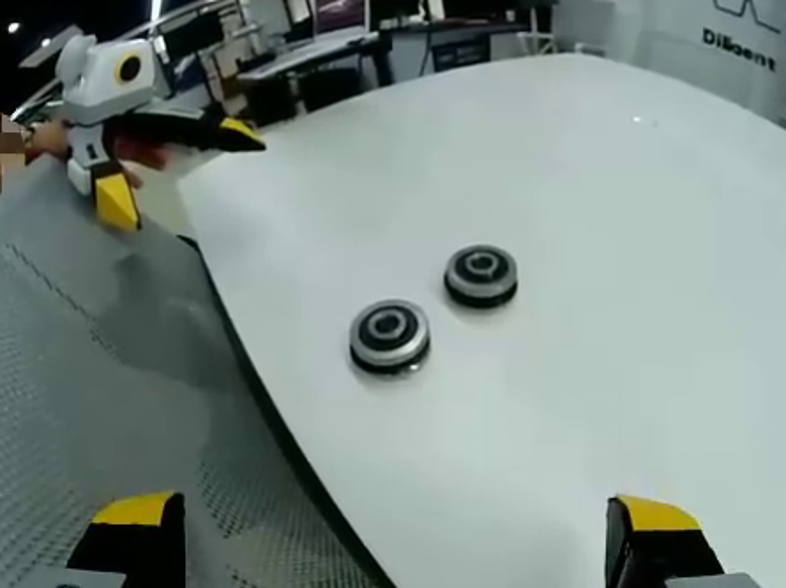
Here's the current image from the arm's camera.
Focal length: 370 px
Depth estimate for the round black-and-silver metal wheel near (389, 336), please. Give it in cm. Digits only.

18.7

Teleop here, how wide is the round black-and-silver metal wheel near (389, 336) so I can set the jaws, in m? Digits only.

0.041

